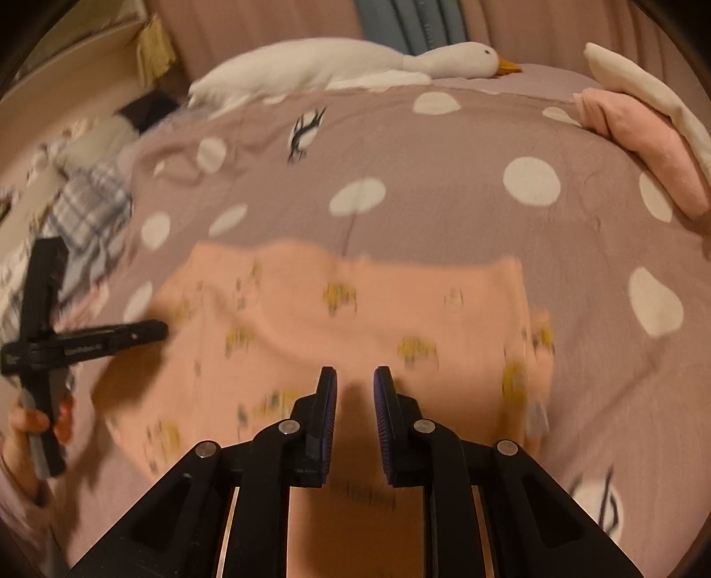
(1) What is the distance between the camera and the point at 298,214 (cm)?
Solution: 30.6
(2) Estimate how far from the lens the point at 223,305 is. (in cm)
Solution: 23.1
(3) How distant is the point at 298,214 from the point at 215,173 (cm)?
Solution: 24.6
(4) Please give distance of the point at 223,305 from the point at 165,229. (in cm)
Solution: 31.9
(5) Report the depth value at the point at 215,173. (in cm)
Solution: 40.7
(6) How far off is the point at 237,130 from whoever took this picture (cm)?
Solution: 39.1
